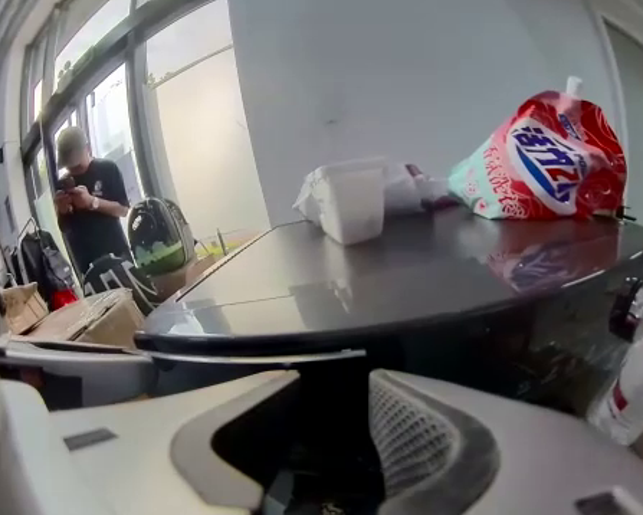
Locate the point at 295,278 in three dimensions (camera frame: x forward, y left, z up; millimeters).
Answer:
(198, 24, -19)

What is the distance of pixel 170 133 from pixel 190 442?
1797 mm

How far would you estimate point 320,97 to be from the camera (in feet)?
2.69

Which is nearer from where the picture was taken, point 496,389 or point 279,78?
point 496,389

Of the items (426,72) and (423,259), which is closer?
(423,259)

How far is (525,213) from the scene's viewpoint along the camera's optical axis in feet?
0.70

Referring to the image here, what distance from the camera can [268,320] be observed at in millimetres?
139

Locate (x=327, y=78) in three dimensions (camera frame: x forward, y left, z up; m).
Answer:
(0.791, -0.017, 0.777)

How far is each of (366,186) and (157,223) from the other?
1.21 metres

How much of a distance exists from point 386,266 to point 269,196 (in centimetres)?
89.5

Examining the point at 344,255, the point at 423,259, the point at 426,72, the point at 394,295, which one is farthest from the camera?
the point at 426,72

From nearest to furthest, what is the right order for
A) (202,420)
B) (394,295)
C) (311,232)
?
(202,420) < (394,295) < (311,232)

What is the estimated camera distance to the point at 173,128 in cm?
121.1

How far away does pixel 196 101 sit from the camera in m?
1.14

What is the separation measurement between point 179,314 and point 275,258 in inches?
5.30

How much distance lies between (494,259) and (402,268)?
0.07 m

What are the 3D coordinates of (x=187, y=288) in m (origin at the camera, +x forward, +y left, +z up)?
(0.231, 0.157, -0.035)

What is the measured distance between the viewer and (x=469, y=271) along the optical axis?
130 millimetres

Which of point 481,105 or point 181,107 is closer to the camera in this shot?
point 481,105

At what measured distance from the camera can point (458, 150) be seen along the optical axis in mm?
812

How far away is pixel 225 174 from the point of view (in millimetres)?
1253

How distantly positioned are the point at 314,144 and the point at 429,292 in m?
0.93

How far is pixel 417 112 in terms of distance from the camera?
792mm
